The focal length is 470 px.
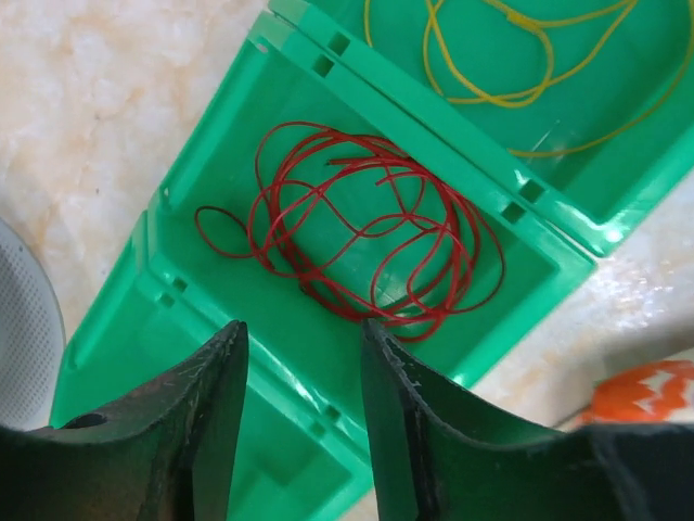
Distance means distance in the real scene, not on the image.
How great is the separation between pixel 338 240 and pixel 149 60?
158 mm

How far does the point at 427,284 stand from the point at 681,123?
0.133m

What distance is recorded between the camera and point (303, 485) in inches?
10.51

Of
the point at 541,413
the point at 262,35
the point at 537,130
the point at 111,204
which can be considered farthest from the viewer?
the point at 111,204

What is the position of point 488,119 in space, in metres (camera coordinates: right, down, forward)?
(0.071, -0.070, 0.240)

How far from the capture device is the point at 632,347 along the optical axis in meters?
0.251

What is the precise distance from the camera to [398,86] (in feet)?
0.569

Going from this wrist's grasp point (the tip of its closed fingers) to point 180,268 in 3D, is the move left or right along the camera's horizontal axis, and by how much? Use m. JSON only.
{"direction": "left", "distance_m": 0.062}

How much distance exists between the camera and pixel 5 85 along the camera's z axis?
0.296 meters

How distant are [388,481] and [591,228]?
0.120 meters

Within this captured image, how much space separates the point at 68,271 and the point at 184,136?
0.132m

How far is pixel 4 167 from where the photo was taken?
30.9cm

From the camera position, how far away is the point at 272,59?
0.218 metres

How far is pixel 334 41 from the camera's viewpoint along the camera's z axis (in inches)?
6.96

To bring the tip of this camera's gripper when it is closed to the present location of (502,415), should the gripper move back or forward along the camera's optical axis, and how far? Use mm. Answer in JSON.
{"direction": "back", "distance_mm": 69}

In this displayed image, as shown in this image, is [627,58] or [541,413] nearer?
[627,58]

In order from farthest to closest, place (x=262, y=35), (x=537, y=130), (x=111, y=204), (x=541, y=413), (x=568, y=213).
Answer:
(x=111, y=204), (x=541, y=413), (x=537, y=130), (x=262, y=35), (x=568, y=213)

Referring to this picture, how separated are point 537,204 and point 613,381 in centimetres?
11.6

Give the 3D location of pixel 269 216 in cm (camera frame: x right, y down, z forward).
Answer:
(-4.5, -2.5, 26.9)

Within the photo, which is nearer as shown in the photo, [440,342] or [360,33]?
[440,342]

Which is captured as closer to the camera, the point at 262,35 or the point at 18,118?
the point at 262,35

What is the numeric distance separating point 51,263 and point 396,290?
0.242m

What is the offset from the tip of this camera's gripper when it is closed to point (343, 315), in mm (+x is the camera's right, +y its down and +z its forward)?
(11, 10, 119)

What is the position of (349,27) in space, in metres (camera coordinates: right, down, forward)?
(0.001, -0.120, 0.243)

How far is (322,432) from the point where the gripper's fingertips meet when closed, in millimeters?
79

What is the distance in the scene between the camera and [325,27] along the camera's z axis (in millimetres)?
175

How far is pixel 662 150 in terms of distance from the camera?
0.166 metres
